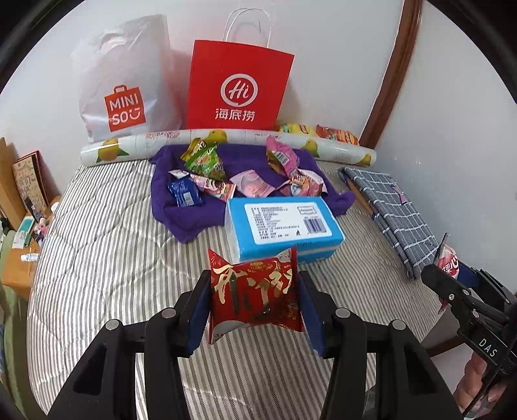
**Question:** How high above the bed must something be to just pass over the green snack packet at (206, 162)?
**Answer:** approx. 0.069 metres

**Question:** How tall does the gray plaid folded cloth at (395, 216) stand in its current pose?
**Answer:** approx. 0.043 metres

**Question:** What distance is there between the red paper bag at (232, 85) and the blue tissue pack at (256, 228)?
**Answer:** approx. 0.341 metres

